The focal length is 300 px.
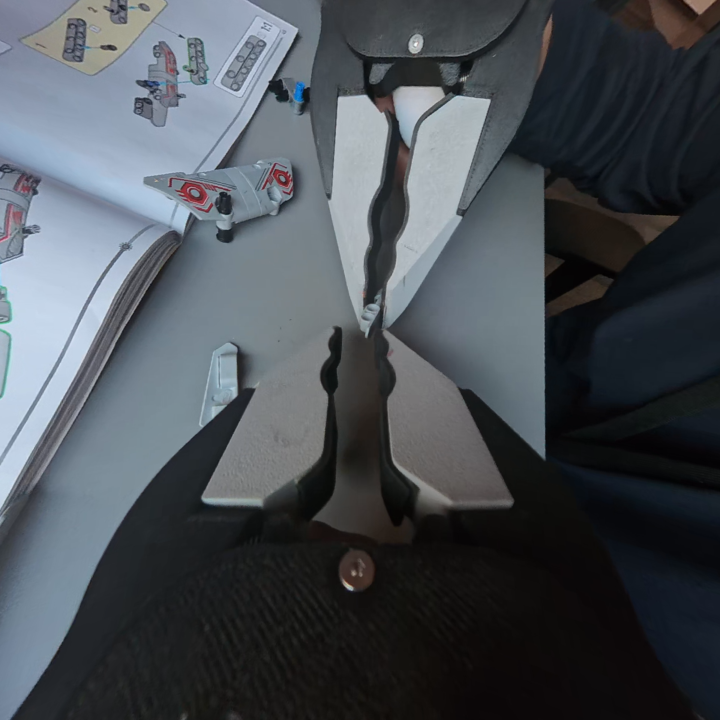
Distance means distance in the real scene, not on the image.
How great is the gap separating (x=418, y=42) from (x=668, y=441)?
26.5 centimetres

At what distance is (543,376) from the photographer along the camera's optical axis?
0.681 feet

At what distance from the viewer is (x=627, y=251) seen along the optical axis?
417 mm

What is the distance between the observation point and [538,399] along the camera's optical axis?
0.658 feet

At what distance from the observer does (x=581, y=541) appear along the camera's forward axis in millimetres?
58

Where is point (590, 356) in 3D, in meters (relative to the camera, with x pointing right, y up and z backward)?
(0.199, 0.003, -0.261)

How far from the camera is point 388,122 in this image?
0.13 meters

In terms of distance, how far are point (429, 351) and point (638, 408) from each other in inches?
6.69

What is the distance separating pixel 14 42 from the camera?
144mm

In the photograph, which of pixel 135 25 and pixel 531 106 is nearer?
pixel 135 25

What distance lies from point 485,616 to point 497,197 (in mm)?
280

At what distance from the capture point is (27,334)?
10.6 centimetres

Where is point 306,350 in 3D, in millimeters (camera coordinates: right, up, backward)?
(-20, 4, -113)

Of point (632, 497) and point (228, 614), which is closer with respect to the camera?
point (228, 614)

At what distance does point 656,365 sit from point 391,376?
23.2 centimetres

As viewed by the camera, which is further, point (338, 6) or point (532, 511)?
point (338, 6)

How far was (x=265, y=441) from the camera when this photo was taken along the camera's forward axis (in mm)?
77
